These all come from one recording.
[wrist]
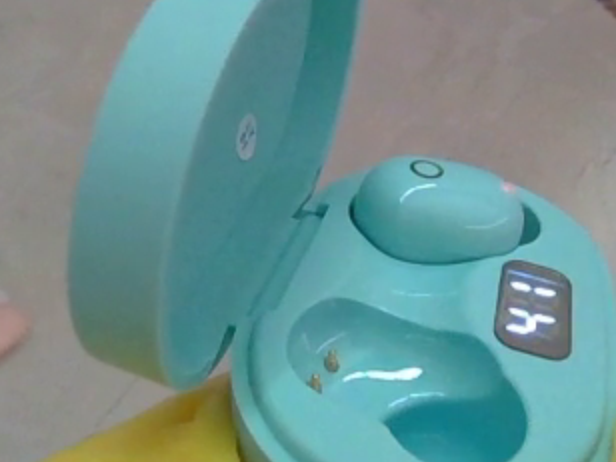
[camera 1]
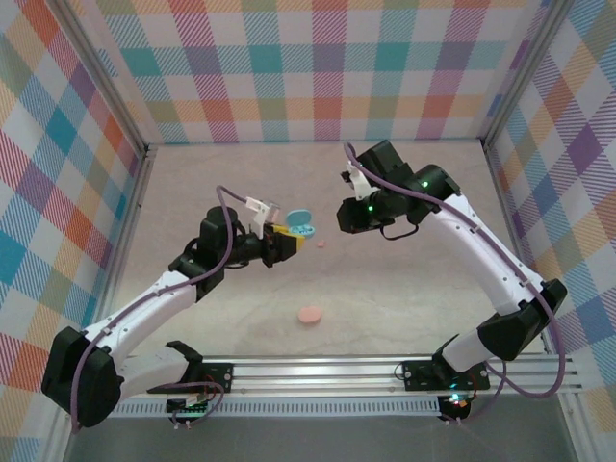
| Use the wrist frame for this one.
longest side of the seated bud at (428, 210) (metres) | 0.021 |
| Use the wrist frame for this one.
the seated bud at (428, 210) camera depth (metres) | 0.093 |
